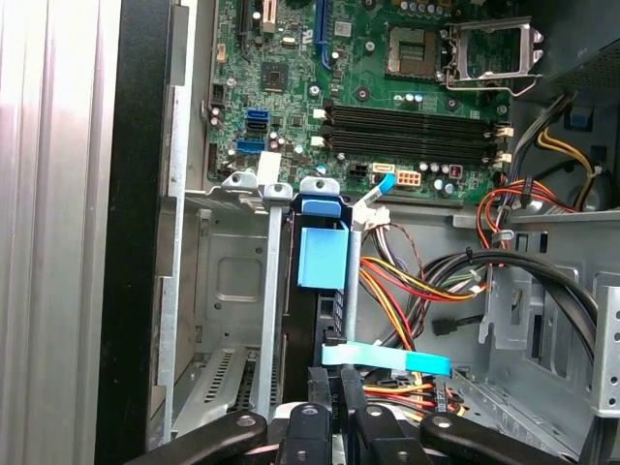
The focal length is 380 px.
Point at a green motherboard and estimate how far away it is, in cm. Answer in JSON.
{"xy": [380, 57], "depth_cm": 31.0}
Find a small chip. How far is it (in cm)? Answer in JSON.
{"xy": [343, 29], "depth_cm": 30.8}
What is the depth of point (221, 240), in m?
0.32
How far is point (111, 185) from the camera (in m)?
0.14
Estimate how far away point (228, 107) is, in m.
0.30
